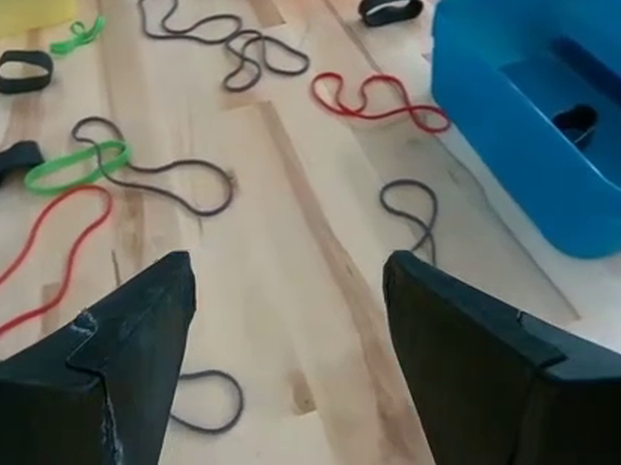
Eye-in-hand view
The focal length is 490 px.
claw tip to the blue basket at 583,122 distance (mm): 292
